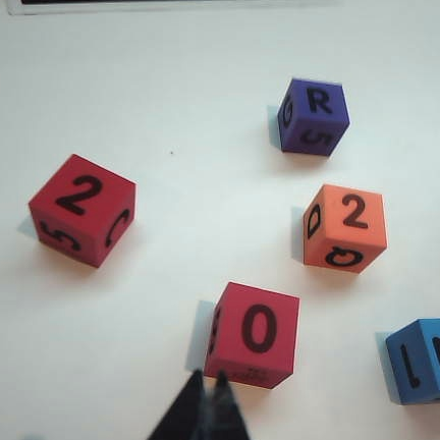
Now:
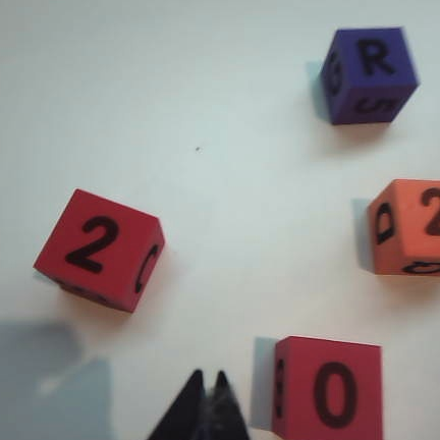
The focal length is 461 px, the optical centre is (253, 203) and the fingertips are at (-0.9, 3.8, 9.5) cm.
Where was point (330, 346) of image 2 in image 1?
[259, 293]
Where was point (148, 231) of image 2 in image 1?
[125, 192]
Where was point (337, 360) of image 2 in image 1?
[263, 303]
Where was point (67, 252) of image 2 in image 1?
[58, 196]
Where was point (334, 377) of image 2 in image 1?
[259, 315]
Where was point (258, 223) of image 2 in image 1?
[213, 214]
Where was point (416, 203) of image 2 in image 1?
[338, 202]
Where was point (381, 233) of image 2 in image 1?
[311, 229]
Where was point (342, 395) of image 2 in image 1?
[265, 329]
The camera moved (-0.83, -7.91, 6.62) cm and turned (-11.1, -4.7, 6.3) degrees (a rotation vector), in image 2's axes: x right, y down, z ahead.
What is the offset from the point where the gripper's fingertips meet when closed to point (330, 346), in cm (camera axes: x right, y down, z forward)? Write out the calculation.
Same point in image 1: (259, 293)
Lens distortion: small
Without the rotation = (259, 293) rotated by (11.1, 4.7, -6.3) degrees = (301, 200)
Shift in y = 200 - 346 = -146 px
Pixels from centre = 200 - 203 = -3 px
Depth = (focal length * move down - pixels from centre * move ahead) / shift = (461 * (-7.91) - (-3) * 6.62) / (-146) = (-3646.51 - (-19.86)) / (-146) = -3626.65 / (-146) = 24.8 cm
Right of the camera = (x - centre x) * depth / focal length = (330 - 253) * 24.8 / 461 = 4.1 cm
Down from the camera = (y - centre y) * depth / focal length = (346 - 203) * 24.8 / 461 = 7.7 cm
From the fingertips = (right, down, depth) - fingertips = (4.1, 7.7, 24.8) - (-0.9, 3.8, 9.5) = (5.0, 3.9, 15.3) cm
Between the fingers? no
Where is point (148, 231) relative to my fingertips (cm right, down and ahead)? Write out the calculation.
Same point in image 1: (125, 192)
Lens distortion: small
Without the rotation = (125, 192) rotated by (11.1, 4.7, -6.3) degrees = (157, 115)
Shift in y = 115 - 231 = -116 px
Pixels from centre = 115 - 203 = -88 px
Depth = (focal length * move down - pixels from centre * move ahead) / shift = (461 * (-7.91) - (-88) * 6.62) / (-116) = (-3646.51 - (-582.56)) / (-116) = -3063.95 / (-116) = 26.4 cm
Right of the camera = (x - centre x) * depth / focal length = (148 - 253) * 26.4 / 461 = -6.0 cm
Down from the camera = (y - centre y) * depth / focal length = (231 - 203) * 26.4 / 461 = 1.6 cm
From the fingertips = (right, down, depth) - fingertips = (-6.0, 1.6, 26.4) - (-0.9, 3.8, 9.5) = (-5.1, -2.2, 16.9) cm
Between the fingers? no
